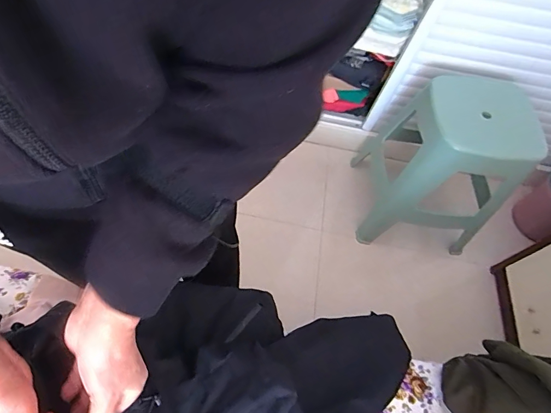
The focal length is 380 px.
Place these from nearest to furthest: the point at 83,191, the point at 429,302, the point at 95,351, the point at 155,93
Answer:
the point at 155,93
the point at 95,351
the point at 83,191
the point at 429,302

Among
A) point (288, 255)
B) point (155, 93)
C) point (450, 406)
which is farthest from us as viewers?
point (288, 255)

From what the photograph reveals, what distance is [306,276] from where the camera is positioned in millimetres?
1313

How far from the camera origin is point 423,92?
1.227 metres

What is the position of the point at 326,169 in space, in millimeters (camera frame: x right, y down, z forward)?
(182, -141, 1506)

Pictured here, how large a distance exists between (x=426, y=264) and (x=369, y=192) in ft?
1.021

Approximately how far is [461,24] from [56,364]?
1223mm

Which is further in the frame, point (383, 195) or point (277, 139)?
point (383, 195)

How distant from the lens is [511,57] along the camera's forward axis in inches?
44.11

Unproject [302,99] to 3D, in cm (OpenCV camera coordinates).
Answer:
(1.4, -6.5, 23.9)

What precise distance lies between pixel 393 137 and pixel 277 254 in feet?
1.803

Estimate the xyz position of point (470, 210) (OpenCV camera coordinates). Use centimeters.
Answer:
(61.2, 1.4, 133.2)

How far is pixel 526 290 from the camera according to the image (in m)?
1.178

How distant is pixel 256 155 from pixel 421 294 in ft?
3.699

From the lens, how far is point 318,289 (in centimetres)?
128.3

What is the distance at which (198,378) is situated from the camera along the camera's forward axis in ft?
1.602

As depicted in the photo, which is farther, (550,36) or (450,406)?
(550,36)

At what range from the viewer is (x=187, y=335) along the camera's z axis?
23.71 inches

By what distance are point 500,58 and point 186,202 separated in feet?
3.788

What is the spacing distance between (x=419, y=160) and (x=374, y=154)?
0.243 meters

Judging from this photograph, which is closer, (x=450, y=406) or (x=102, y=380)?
(x=102, y=380)

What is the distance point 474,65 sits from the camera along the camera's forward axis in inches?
46.31

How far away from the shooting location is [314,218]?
54.06 inches
